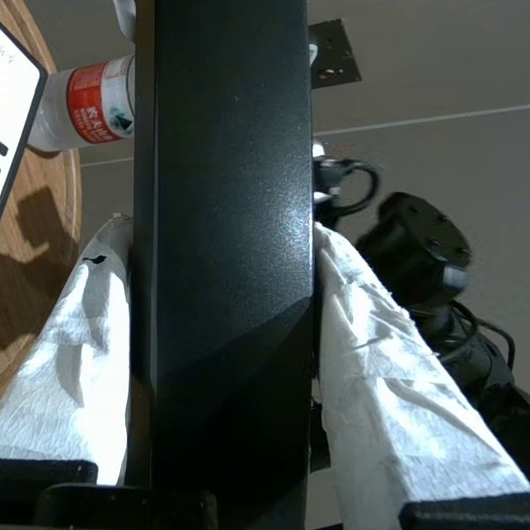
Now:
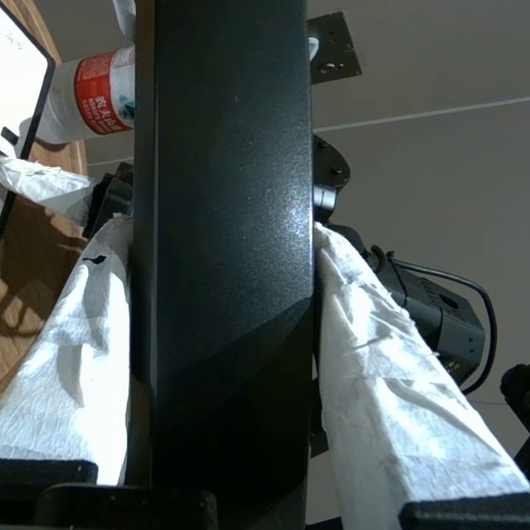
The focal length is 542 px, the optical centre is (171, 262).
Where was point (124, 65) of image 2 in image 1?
[116, 76]
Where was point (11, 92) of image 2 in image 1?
[1, 104]
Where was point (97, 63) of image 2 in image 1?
[89, 74]
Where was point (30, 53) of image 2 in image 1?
[21, 64]
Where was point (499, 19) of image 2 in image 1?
[499, 28]
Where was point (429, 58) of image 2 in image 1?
[430, 66]
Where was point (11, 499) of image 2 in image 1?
on the gripper
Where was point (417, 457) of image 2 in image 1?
on the gripper
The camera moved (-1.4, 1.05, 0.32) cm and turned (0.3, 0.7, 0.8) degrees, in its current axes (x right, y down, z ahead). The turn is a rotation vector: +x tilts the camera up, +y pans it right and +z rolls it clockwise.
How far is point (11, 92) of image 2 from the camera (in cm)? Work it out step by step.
In image 1: (1, 104)
Lens distortion: small
Corrected for the turn = (1, 104) rotated by (-0.3, -0.7, -0.8) degrees = (-8, 109)
Disparity in x = -8 − 11 = -19 px
Pixels from centre = -8 − 171 = -179 px
Depth = (focal length × move right − pixels from centre × move ahead) ÷ disparity = (542 × (-1.4) − (-179) × 0.32) ÷ (-19) = (-758.8 − (-57.28)) ÷ (-19) = -701.52 ÷ (-19) = 36.9 cm
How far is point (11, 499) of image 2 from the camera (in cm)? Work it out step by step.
In image 1: it moves with the camera, so can't triangulate
Depth ≈ 6.1 cm
